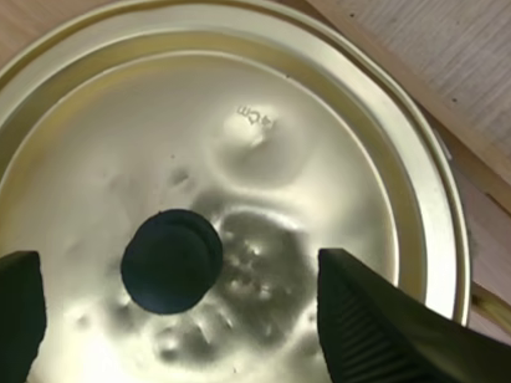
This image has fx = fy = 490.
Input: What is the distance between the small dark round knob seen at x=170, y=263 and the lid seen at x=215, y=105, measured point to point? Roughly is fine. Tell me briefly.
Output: Close to 6 cm.
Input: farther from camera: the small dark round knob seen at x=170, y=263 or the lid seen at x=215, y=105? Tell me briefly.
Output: It would be the lid.
